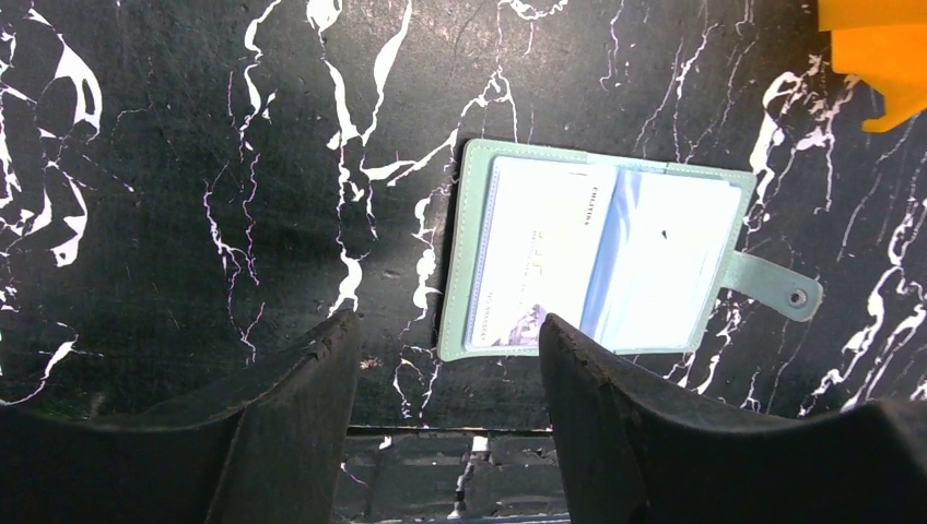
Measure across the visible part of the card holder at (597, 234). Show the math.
Physical size ≈ 17.9 cm
Edges: (452, 248), (822, 294)
Size in the image = √((822 - 452)² + (294 - 248)²) = 373 px
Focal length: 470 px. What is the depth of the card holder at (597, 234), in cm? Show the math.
Distance = focal length × physical size / size in the image = 470 × 17.9 / 373 = 22.6 cm
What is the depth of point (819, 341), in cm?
30.8
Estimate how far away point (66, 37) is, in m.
0.153
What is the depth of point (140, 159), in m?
0.171
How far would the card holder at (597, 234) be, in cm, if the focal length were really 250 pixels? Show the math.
Distance = focal length × physical size / size in the image = 250 × 17.9 / 373 = 12.0 cm
